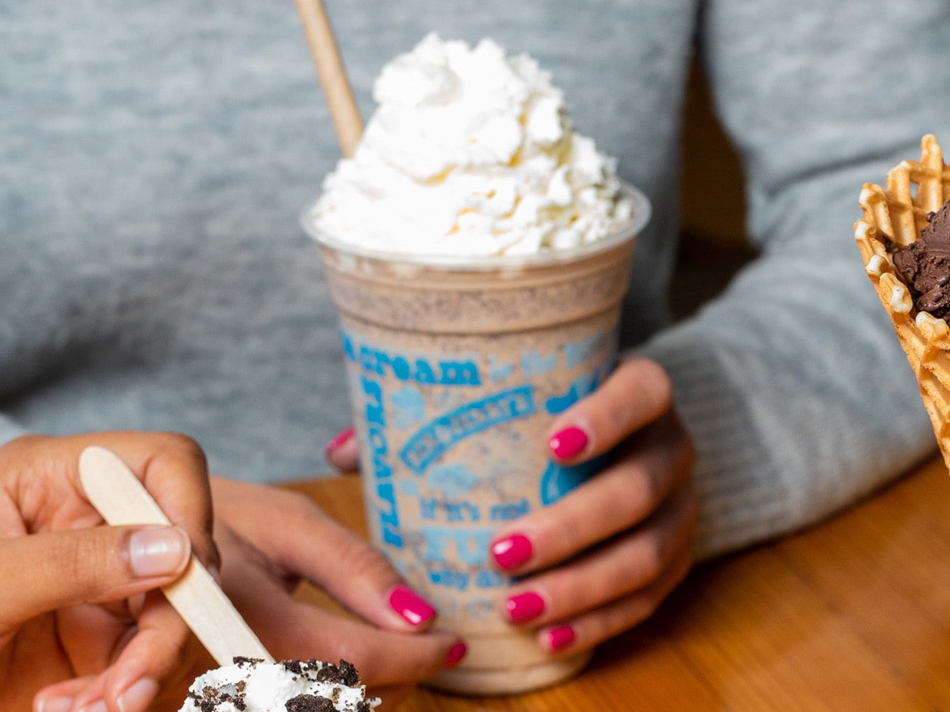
How wide should I open the fingers to get around the blended ice cream drink at pixel (474, 322)?
A: 0.083 m
B: 0.034 m
C: 0.053 m
A

Sanity check: how long is the blended ice cream drink at pixel (474, 322) really?
A: 0.195 m
B: 0.096 m
C: 0.394 m
A

